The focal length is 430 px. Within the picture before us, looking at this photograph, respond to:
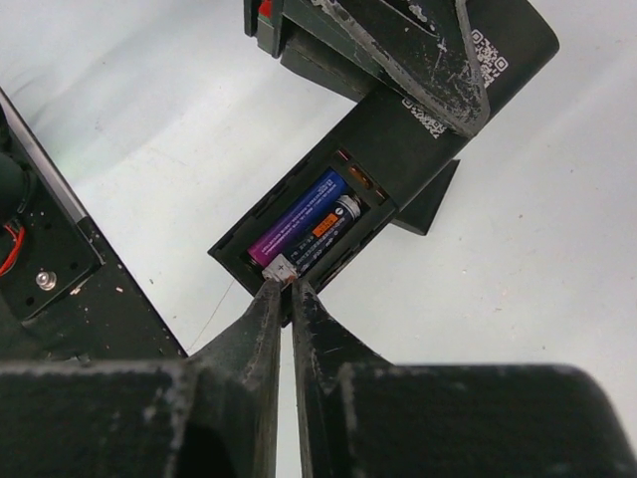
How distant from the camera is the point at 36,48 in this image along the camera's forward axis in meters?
0.364

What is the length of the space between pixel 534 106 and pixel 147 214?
0.299 m

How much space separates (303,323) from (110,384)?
72mm

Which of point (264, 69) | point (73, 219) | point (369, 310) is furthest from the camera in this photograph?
point (264, 69)

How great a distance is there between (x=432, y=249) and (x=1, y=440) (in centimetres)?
28.8

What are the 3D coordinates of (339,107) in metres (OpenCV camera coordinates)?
(0.016, -0.101, 0.332)

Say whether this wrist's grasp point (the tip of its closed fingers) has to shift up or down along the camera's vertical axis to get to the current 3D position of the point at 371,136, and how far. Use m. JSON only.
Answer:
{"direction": "up", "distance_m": 0.055}

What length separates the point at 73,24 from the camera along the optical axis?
1.212 ft

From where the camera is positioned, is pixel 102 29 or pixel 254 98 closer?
pixel 254 98

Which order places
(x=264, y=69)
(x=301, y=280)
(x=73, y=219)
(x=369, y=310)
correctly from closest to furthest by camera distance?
(x=301, y=280) < (x=369, y=310) < (x=73, y=219) < (x=264, y=69)

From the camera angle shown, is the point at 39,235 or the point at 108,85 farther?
the point at 108,85

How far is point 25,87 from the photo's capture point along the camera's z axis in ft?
1.163

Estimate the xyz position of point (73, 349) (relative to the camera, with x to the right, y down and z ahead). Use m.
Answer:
(-0.174, 0.078, 0.290)

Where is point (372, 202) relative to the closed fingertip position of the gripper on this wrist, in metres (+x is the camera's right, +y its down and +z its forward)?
(0.031, -0.031, 0.009)

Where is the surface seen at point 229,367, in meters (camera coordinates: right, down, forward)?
(-0.016, 0.023, 0.075)

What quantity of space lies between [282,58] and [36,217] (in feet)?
0.798

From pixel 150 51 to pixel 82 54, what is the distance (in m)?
0.064

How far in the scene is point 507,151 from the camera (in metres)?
0.316

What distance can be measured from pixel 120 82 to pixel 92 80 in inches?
1.06

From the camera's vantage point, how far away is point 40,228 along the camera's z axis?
308 mm

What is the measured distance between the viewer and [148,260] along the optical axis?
12.09 inches

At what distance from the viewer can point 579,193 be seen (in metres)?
0.305

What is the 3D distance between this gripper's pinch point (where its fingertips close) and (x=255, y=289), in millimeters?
15

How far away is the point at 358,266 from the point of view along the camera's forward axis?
0.299 meters

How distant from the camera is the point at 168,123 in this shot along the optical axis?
0.337m

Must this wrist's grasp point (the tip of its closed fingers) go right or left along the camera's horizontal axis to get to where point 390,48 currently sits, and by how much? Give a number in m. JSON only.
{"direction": "right", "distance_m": 0.036}
